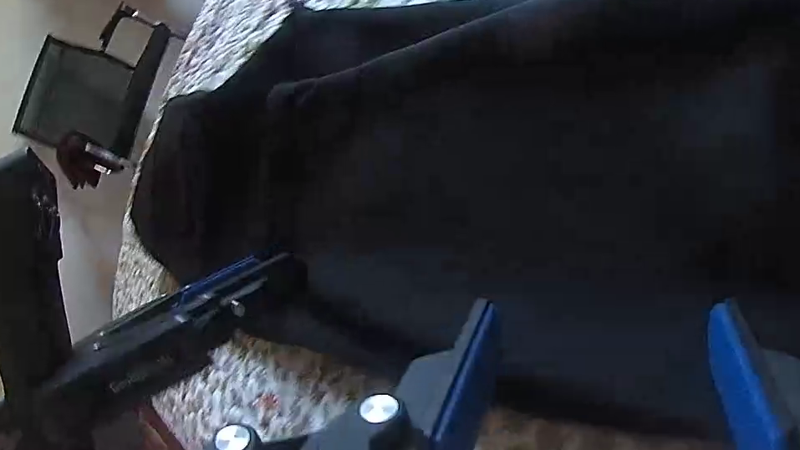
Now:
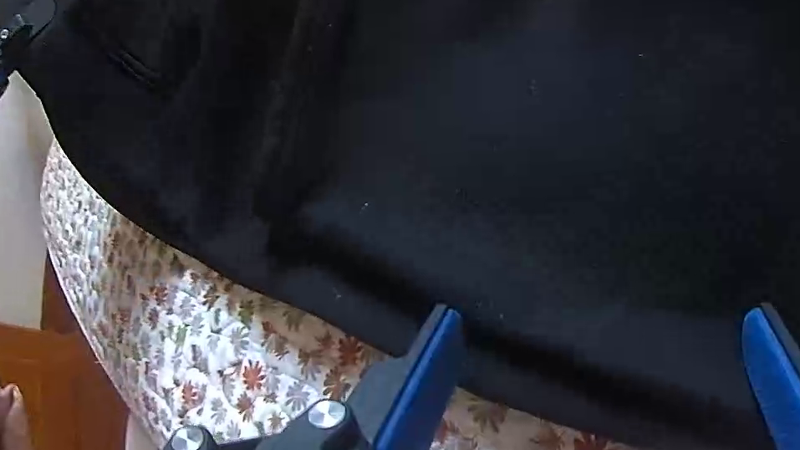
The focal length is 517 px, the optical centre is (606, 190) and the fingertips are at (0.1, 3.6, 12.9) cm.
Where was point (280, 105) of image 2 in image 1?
[264, 216]
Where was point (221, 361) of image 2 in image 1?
[250, 395]
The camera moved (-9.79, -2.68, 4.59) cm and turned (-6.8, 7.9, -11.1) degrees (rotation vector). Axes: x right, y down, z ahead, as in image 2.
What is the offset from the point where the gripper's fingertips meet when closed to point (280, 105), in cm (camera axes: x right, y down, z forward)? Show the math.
Match in image 1: (264, 216)
Lens distortion: too large to triangulate
Depth by eye ≈ 17.3 cm
Right of the camera ≈ -12.9 cm
Down from the camera ≈ -3.3 cm
From the fingertips = (right, down, depth) − fingertips = (-12.9, -3.3, 17.3) − (0.1, 3.6, 12.9) = (-13.0, -6.9, 4.4) cm
Between the fingers? no
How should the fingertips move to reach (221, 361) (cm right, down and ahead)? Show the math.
Match in image 1: (250, 395)
Lens distortion: too large to triangulate
Depth by eye ≈ 18.3 cm
Right of the camera ≈ -18.1 cm
Down from the camera ≈ 8.1 cm
From the fingertips = (right, down, depth) − fingertips = (-18.1, 8.1, 18.3) − (0.1, 3.6, 12.9) = (-18.2, 4.5, 5.4) cm
Between the fingers? no
